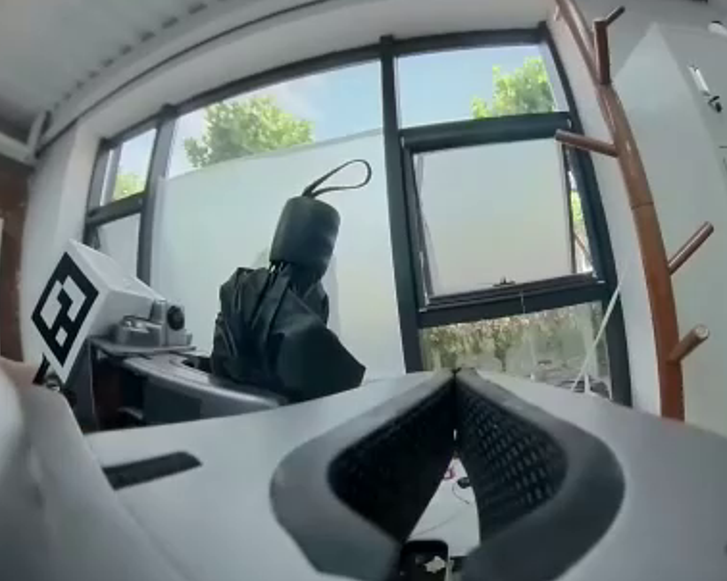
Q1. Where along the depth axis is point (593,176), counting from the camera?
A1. ~36.6 inches

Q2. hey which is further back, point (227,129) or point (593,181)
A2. point (227,129)

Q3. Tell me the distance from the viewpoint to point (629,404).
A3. ~36.0 inches

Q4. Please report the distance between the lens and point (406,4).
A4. ~39.7 inches

